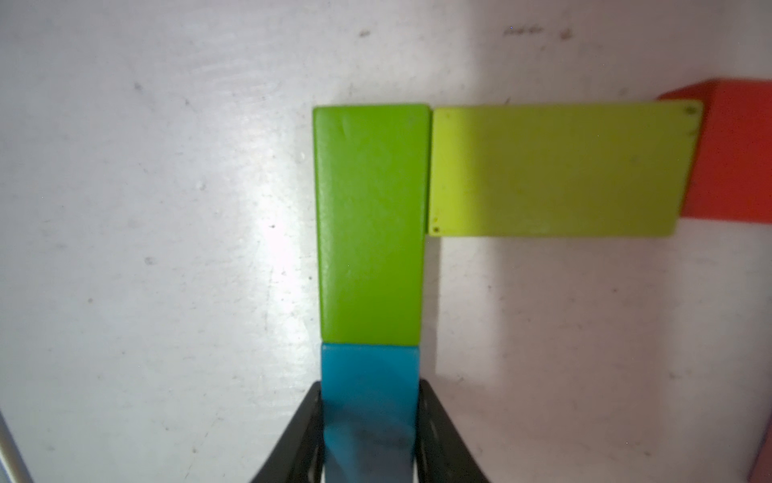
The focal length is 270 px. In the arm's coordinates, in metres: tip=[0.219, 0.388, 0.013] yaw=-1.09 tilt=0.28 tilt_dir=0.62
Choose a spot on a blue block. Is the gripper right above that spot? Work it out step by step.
Blue block: at (370, 365)
Going straight down, the gripper lands at: (376, 395)
Offset right in the image: about -0.002 m
Offset up in the image: about 0.020 m
Image right, in the arm's axes = (cos(yaw), sin(yaw)) = (cos(-1.09), sin(-1.09)) = (0.462, -0.887)
Image up, in the arm's axes = (-sin(yaw), cos(yaw)) = (0.887, 0.462)
Move = offset right * image right + offset up * image up = -0.002 * (0.462, -0.887) + 0.020 * (0.887, 0.462) = (0.017, 0.011) m
Target = tip + move = (0.219, 0.388) + (0.017, 0.011) = (0.236, 0.399) m
Distance to move = sqrt(0.017^2 + 0.011^2) = 0.02025 m
Lined up (within 0.02 m)? 0.02025 >= 0.02, so no
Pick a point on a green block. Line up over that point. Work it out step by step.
Green block: at (372, 222)
Going straight down, the gripper lands at: (376, 395)
Offset right in the image: about -0.001 m
Offset up in the image: about 0.059 m
Image right, in the arm's axes = (cos(yaw), sin(yaw)) = (cos(-1.09), sin(-1.09)) = (0.462, -0.887)
Image up, in the arm's axes = (-sin(yaw), cos(yaw)) = (0.887, 0.462)
Move = offset right * image right + offset up * image up = -0.001 * (0.462, -0.887) + 0.059 * (0.887, 0.462) = (0.052, 0.028) m
Target = tip + move = (0.219, 0.388) + (0.052, 0.028) = (0.271, 0.416) m
Distance to move = sqrt(0.052^2 + 0.028^2) = 0.059 m
Already lined up (within 0.02 m)? 0.059 >= 0.02, so no
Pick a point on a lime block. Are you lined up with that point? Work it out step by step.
Lime block: at (555, 168)
Going straight down, the gripper lands at: (376, 395)
Offset right in the image: about 0.045 m
Offset up in the image: about 0.073 m
Image right, in the arm's axes = (cos(yaw), sin(yaw)) = (cos(-1.09), sin(-1.09)) = (0.462, -0.887)
Image up, in the arm's axes = (-sin(yaw), cos(yaw)) = (0.887, 0.462)
Move = offset right * image right + offset up * image up = 0.045 * (0.462, -0.887) + 0.073 * (0.887, 0.462) = (0.086, -0.006) m
Target = tip + move = (0.219, 0.388) + (0.086, -0.006) = (0.305, 0.382) m
Distance to move = sqrt(0.086^2 + (-0.006)^2) = 0.086 m
Lined up (within 0.02 m)? 0.086 >= 0.02, so no
